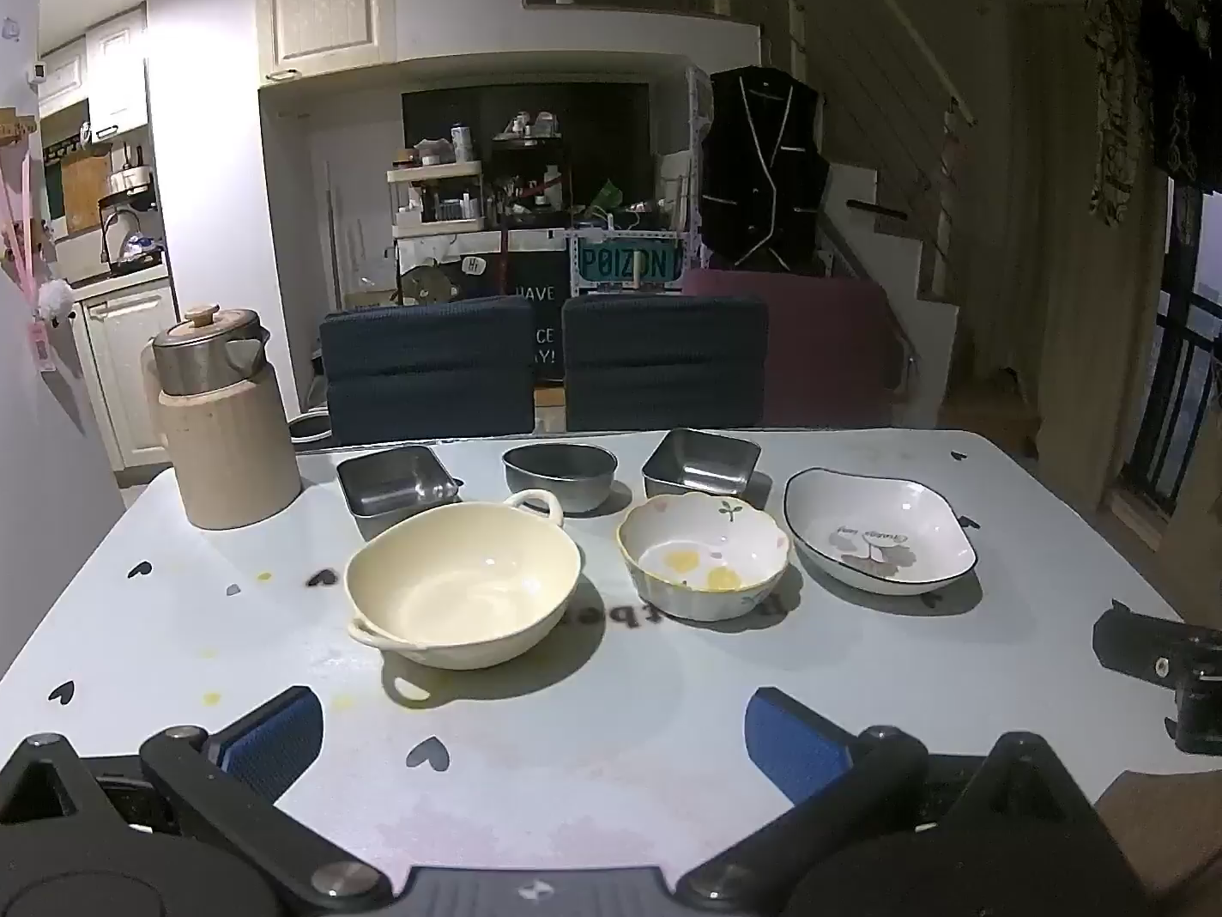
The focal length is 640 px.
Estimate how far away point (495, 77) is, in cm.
196.6
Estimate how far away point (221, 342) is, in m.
0.569
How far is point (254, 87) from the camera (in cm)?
158.7
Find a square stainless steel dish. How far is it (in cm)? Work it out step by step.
Pixel: (390, 475)
Opposite edges: (347, 504), (441, 463)
Span in pixels = sqrt((441 - 347)^2 + (504 - 463)^2) = 103 px
Physical span ≈ 11.3 cm
Depth = focal length * physical span / span in pixels = 640 * 11.3 / 103 = 70.2 cm
